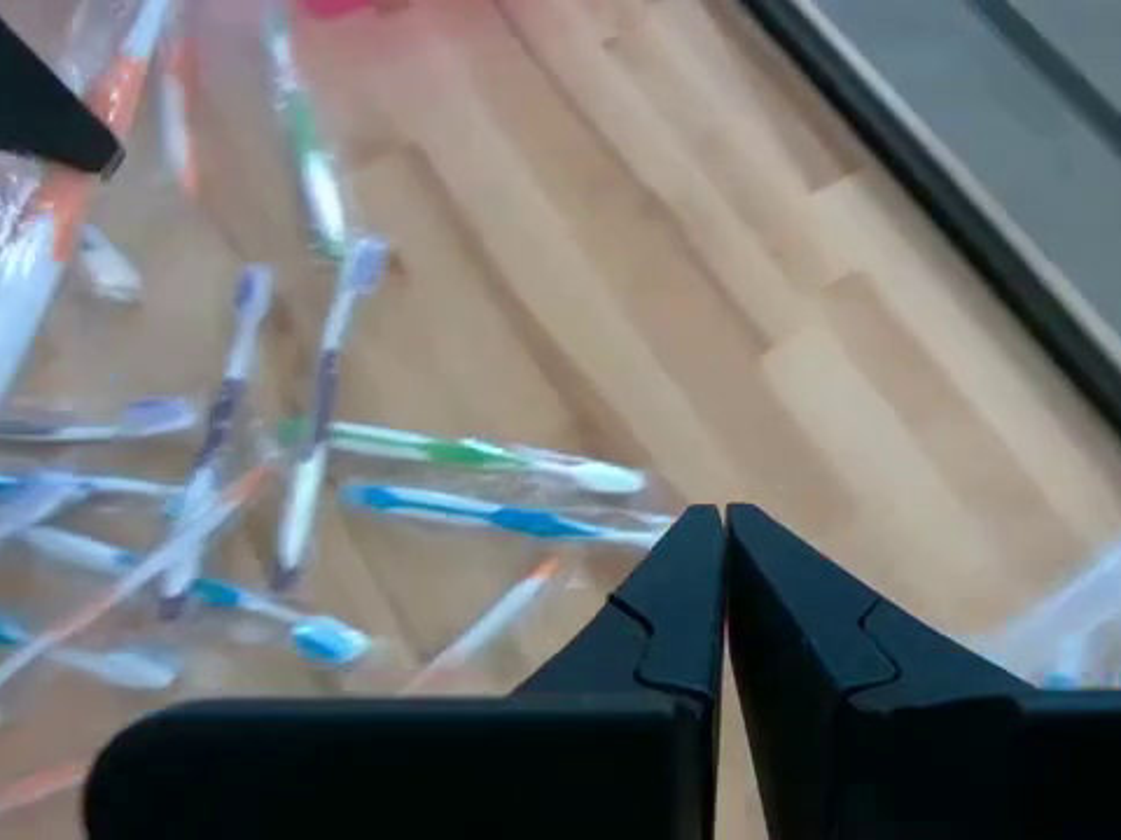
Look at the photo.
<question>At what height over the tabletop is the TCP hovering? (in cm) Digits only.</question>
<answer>26.1</answer>
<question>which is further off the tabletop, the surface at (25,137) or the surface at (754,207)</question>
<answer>surface at (25,137)</answer>
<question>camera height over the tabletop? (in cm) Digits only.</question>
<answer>36.9</answer>
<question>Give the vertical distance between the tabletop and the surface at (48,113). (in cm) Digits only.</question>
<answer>20.3</answer>
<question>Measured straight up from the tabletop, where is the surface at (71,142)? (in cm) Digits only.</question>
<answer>19.7</answer>
